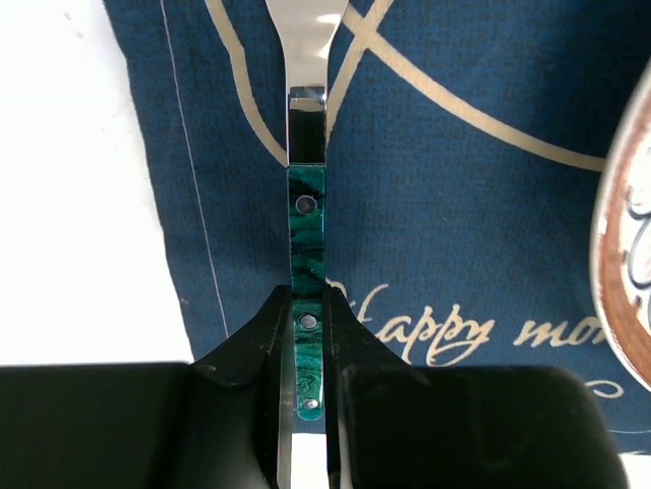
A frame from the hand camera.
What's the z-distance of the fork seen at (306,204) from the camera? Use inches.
4.8 in
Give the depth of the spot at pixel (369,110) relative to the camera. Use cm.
12.0 cm
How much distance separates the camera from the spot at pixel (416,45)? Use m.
0.109 m
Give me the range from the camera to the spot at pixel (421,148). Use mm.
125 mm
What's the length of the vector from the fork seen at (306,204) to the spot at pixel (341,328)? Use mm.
41 mm
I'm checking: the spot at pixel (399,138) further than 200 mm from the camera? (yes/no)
No
